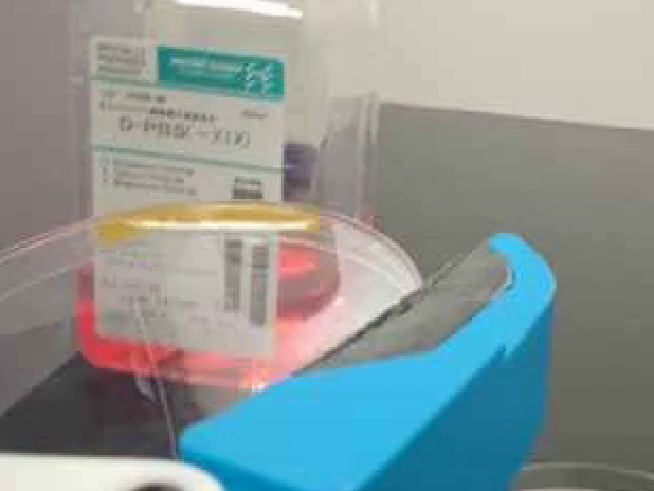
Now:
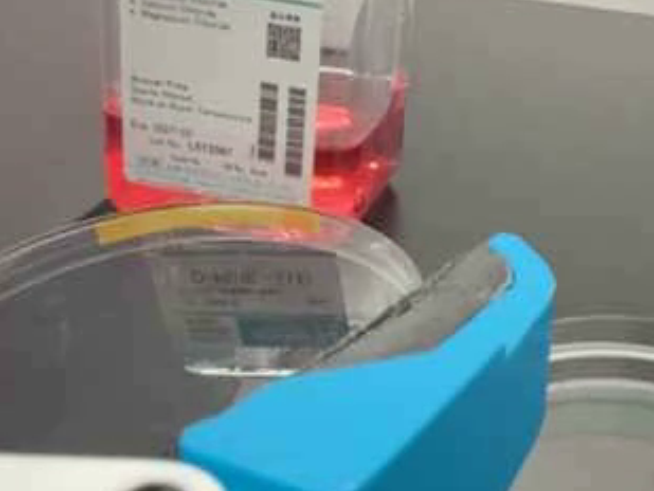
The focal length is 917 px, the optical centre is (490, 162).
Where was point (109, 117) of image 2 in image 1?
[82, 276]
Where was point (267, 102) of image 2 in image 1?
[232, 258]
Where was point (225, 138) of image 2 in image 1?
[192, 293]
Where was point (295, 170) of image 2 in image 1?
[258, 321]
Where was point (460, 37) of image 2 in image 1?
[433, 159]
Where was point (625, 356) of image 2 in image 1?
out of view
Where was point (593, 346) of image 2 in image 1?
out of view
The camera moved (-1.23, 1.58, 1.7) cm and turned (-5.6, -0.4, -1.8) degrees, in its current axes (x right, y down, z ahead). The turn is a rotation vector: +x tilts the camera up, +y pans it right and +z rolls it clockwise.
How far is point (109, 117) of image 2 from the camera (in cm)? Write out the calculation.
In image 1: (82, 276)
Lens distortion: small
Corrected for the turn = (82, 276) rotated by (5.6, 0.4, 1.8) degrees = (90, 173)
Shift in y = 173 - 117 = 56 px
Pixels from centre = 173 - 162 = 11 px
Depth = (focal length * move down - pixels from centre * move ahead) / shift = (917 * 1.58 - 11 * 1.7) / 56 = (1448.86 - 18.7) / 56 = 1430.16 / 56 = 25.5 cm
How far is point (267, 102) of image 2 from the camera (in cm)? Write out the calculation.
In image 1: (232, 258)
Lens distortion: small
Corrected for the turn = (232, 258) rotated by (5.6, 0.4, 1.8) degrees = (239, 160)
Shift in y = 160 - 102 = 58 px
Pixels from centre = 160 - 162 = -2 px
Depth = (focal length * move down - pixels from centre * move ahead) / shift = (917 * 1.58 - (-2) * 1.7) / 58 = (1448.86 - (-3.4)) / 58 = 1452.26 / 58 = 25.0 cm
